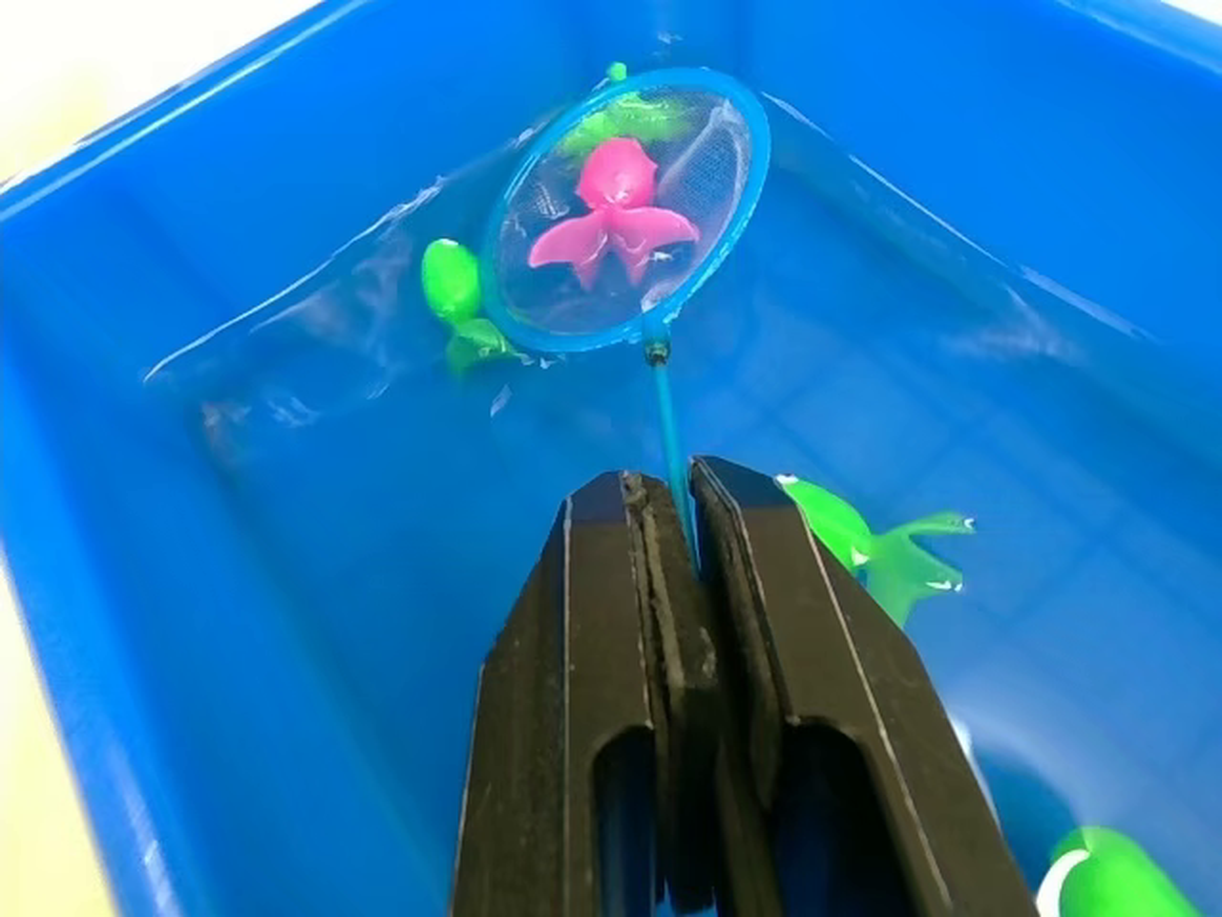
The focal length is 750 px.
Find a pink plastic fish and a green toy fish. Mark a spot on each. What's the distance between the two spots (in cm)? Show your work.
Pink plastic fish: pixel (621, 220), depth ~ 16.2 cm
Green toy fish: pixel (905, 574), depth ~ 14.8 cm
Offset across the image ~ 9.3 cm
Depth offset = 16.2 - 14.8 = 1.4 cm
Total distance = sqrt(offset across the image**2 + depth offset**2) = sqrt(9.3**2 + 1.4**2) = 9.4 cm
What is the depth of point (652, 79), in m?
0.166
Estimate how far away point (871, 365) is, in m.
0.172
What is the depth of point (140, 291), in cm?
17.3
